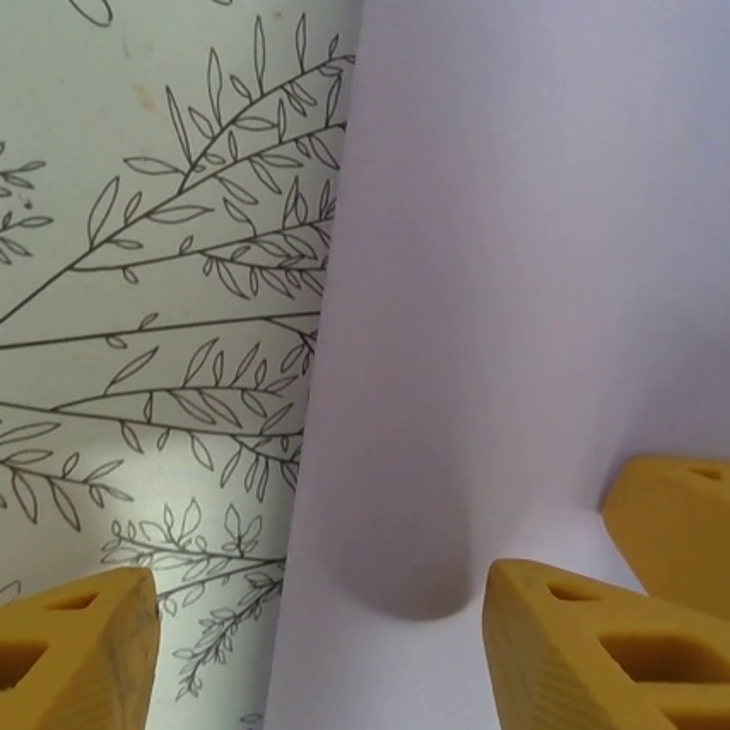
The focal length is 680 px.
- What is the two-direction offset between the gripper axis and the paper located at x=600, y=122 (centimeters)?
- Right 4 centimeters; up 6 centimeters.
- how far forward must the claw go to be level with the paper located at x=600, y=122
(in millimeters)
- ~39 millimeters.
